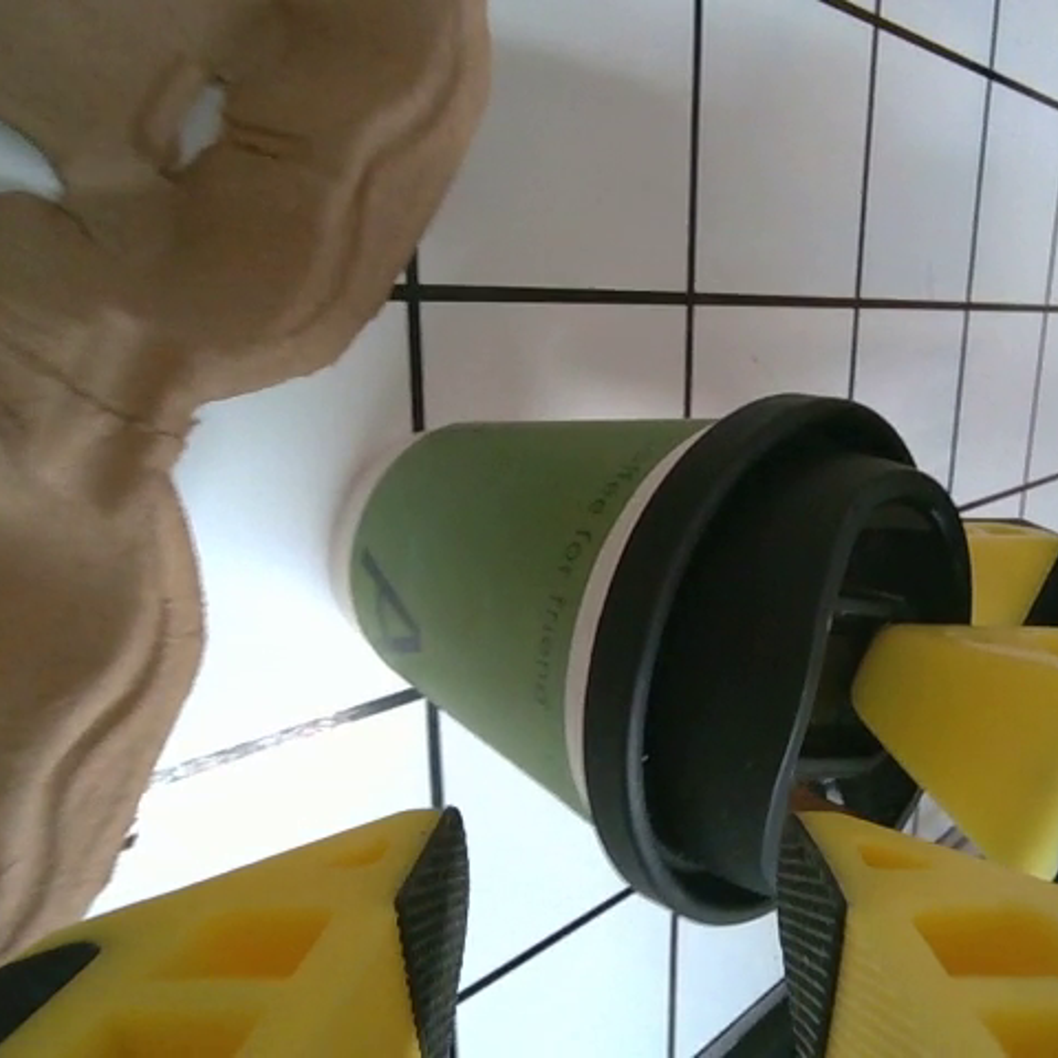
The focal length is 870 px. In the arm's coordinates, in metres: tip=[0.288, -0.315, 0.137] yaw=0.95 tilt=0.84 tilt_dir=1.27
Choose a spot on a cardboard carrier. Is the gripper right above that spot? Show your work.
Cardboard carrier: at (42, 552)
Spot straight below the gripper: (178, 606)
Offset right in the picture ≈ -0.026 m
Offset up in the picture ≈ 0.019 m
Picture right, in the arm's axes = (cos(yaw), sin(yaw)) = (cos(0.95), sin(0.95)) = (0.582, 0.813)
Picture up, in the arm's axes = (-sin(yaw), cos(yaw)) = (-0.813, 0.582)
Move = offset right · picture right + offset up · picture up = -0.026 · (0.582, 0.813) + 0.019 · (-0.813, 0.582) = (-0.031, -0.010) m
Goal = tip + move = (0.288, -0.315) + (-0.031, -0.010) = (0.257, -0.325) m
Length of the move = √((-0.031)² + (-0.010)²) = 0.033 m
Lined up (within 0.02 m)? 0.033 ≥ 0.02, so no
